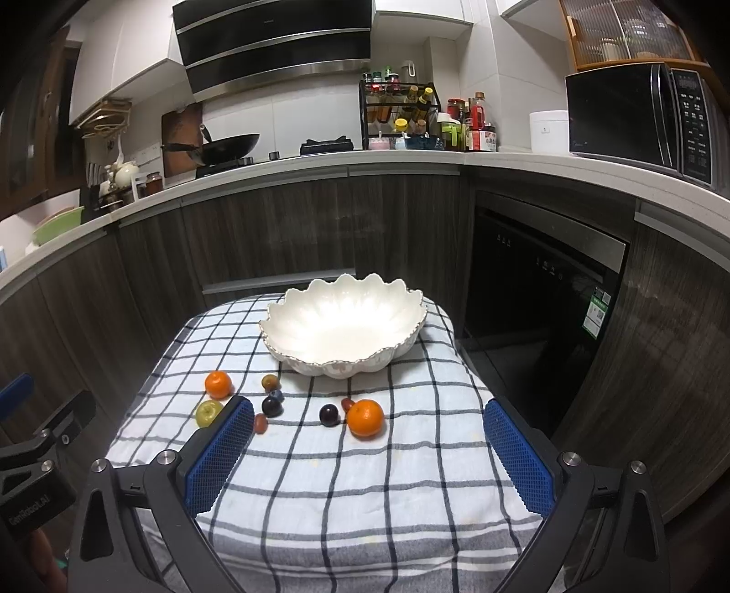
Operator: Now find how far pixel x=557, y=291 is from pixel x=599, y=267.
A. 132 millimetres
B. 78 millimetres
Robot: A
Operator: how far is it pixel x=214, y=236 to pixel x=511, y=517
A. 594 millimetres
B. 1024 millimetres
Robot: B
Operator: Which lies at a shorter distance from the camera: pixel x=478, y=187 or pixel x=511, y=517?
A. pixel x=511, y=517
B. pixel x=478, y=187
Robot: A
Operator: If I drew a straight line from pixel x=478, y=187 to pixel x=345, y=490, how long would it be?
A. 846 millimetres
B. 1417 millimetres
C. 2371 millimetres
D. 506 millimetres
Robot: A
